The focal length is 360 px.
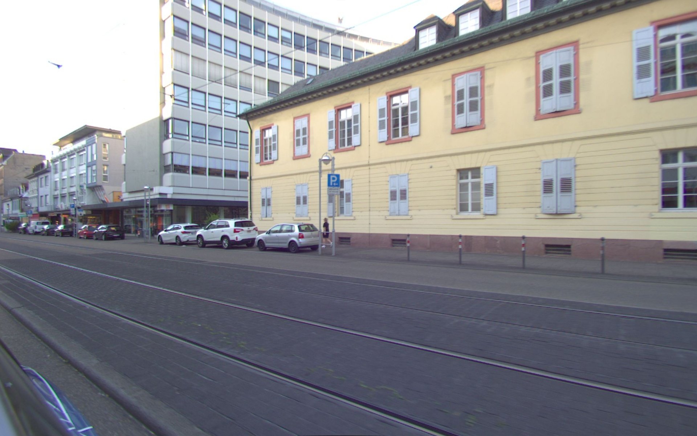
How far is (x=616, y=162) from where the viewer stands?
12615 mm

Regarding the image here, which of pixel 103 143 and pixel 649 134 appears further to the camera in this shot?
pixel 103 143

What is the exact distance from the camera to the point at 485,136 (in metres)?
15.5

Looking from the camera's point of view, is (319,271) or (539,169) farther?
(539,169)

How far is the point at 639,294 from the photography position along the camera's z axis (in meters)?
7.28

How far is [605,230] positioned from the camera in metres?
12.8

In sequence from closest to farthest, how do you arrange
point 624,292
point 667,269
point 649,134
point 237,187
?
point 624,292 → point 667,269 → point 649,134 → point 237,187

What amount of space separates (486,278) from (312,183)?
14.2m

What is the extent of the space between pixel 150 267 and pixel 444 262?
10.0 meters

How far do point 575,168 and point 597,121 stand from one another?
5.68ft

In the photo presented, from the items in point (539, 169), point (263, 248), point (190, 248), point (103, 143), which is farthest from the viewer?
point (103, 143)

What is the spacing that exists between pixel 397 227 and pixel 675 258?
10359 millimetres

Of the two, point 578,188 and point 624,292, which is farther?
point 578,188

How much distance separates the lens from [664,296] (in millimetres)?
7110

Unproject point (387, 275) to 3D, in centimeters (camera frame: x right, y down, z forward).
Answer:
(124, 160, 1016)

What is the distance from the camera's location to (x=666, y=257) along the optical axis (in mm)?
11807

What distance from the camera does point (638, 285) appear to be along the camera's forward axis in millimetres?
8406

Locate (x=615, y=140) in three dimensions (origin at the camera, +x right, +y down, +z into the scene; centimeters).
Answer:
(952, -260, 1263)

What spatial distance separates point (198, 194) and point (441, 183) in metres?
27.5

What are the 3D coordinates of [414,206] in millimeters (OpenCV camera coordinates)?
(3475, -506, 17618)

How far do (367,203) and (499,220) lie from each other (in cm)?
678

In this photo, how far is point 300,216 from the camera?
22761 millimetres

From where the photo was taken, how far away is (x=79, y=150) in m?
51.9
